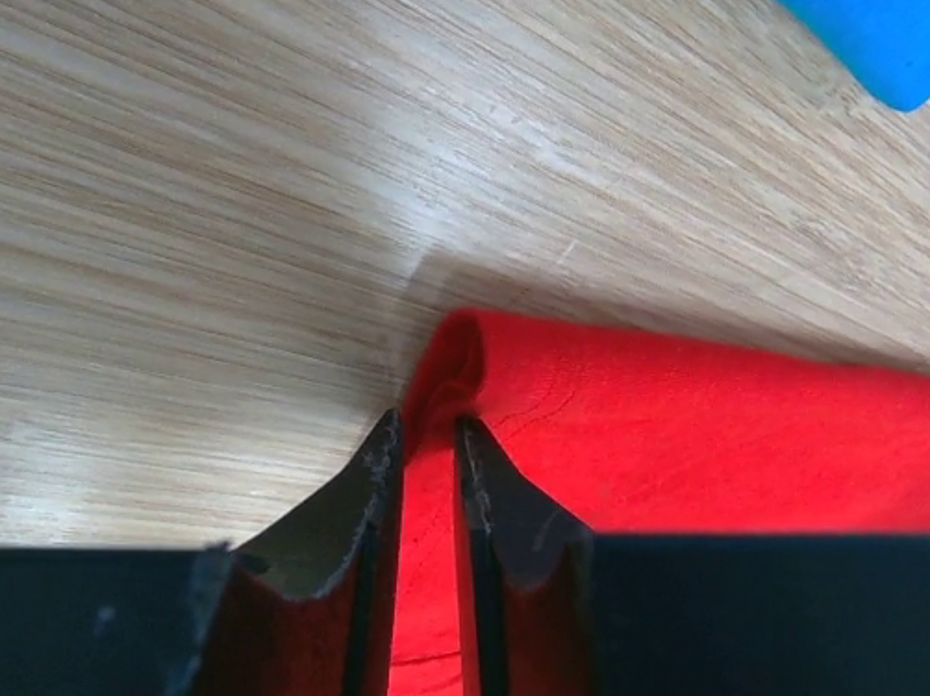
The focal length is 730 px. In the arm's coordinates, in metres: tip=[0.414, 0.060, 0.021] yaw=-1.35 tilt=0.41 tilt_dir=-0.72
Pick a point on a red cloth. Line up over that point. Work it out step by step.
Red cloth: at (645, 430)
Going straight down, the gripper lands at: (431, 426)
Gap right in the picture ≈ 0.055 m
Gap up in the picture ≈ -0.021 m
Picture right, in the arm's axes = (cos(yaw), sin(yaw)) = (cos(-1.35), sin(-1.35)) = (0.219, -0.976)
Picture up, in the arm's axes = (-sin(yaw), cos(yaw)) = (0.976, 0.219)
Move = gap right × picture right + gap up × picture up = 0.055 × (0.219, -0.976) + (-0.021) × (0.976, 0.219) = (-0.008, -0.058) m
Target = tip + move = (0.414, 0.060) + (-0.008, -0.058) = (0.406, 0.002) m
Length of the move = √((-0.008)² + (-0.058)²) = 0.059 m
Lined up before the move (within 0.02 m)? 0.059 ≥ 0.02, so no
